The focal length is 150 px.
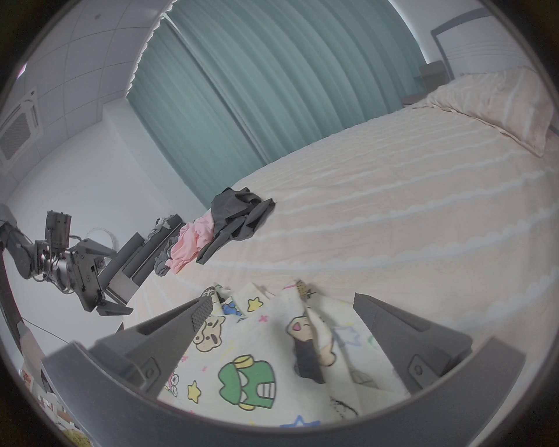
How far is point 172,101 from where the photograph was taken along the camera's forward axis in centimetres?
132.4

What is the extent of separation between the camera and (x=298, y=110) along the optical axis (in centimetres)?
112.0

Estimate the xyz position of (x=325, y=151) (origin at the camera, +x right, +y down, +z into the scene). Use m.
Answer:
(0.214, -0.339, 0.645)

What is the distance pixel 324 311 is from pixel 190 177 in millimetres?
2621

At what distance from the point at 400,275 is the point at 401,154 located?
31.8 cm

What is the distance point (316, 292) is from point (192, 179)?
257.8cm

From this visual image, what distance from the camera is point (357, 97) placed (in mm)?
891

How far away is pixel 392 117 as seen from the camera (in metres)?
0.564

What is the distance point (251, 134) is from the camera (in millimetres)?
1385

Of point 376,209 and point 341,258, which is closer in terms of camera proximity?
point 341,258

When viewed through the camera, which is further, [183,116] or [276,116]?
[183,116]

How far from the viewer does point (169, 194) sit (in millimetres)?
2025

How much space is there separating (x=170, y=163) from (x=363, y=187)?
280.8 centimetres

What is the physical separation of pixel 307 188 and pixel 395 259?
0.303 m

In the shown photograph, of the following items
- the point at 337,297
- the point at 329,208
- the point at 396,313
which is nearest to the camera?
the point at 396,313

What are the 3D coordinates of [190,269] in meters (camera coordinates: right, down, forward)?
(-0.279, 0.145, 0.425)

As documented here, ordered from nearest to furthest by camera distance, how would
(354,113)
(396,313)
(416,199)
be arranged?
(396,313), (416,199), (354,113)

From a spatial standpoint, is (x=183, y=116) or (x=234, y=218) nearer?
(x=234, y=218)

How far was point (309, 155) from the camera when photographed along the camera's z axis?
0.746m

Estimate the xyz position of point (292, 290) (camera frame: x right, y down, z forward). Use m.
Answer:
(0.013, 0.061, 0.131)

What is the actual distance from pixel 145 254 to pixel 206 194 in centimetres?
128.4

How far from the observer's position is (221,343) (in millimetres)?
121

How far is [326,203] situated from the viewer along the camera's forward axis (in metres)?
0.298
